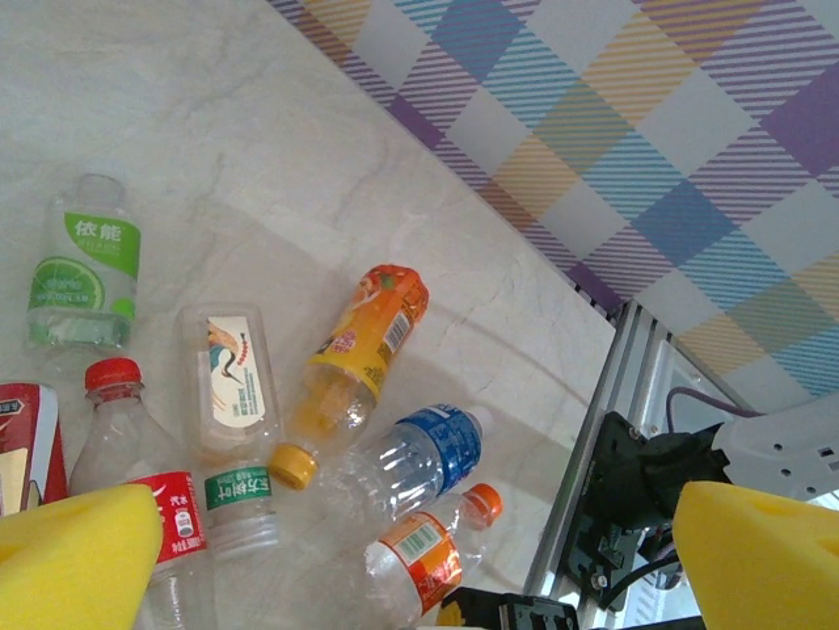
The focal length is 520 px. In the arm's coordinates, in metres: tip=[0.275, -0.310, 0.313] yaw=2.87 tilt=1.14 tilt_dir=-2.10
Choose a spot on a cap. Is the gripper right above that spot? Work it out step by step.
Cap: at (292, 465)
Spot straight below the gripper: (179, 628)
Offset right in the image ≈ 0.043 m
Offset up in the image ≈ 0.092 m
Image right, in the arm's axes = (cos(yaw), sin(yaw)) = (cos(2.87), sin(2.87)) = (-0.963, 0.268)
Image up, in the arm's axes = (-sin(yaw), cos(yaw)) = (-0.268, -0.963)
Move = offset right · image right + offset up · image up = 0.043 · (-0.963, 0.268) + 0.092 · (-0.268, -0.963) = (-0.066, -0.077) m
Goal = tip + move = (0.275, -0.310) + (-0.066, -0.077) = (0.209, -0.387) m
Distance to move = √((-0.066)² + (-0.077)²) = 0.101 m
Lined up (within 0.02 m)? 0.101 ≥ 0.02, so no
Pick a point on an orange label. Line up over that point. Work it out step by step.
Orange label: at (388, 302)
Spot straight below the gripper: (179, 628)
Offset right in the image ≈ 0.100 m
Offset up in the image ≈ 0.230 m
Image right, in the arm's axes = (cos(yaw), sin(yaw)) = (cos(2.87), sin(2.87)) = (-0.963, 0.268)
Image up, in the arm's axes = (-sin(yaw), cos(yaw)) = (-0.268, -0.963)
Move = offset right · image right + offset up · image up = 0.100 · (-0.963, 0.268) + 0.230 · (-0.268, -0.963) = (-0.158, -0.195) m
Goal = tip + move = (0.275, -0.310) + (-0.158, -0.195) = (0.117, -0.505) m
Distance to move = √((-0.158)² + (-0.195)²) = 0.251 m
Lined up to begin with (within 0.02 m)? 0.251 ≥ 0.02, so no
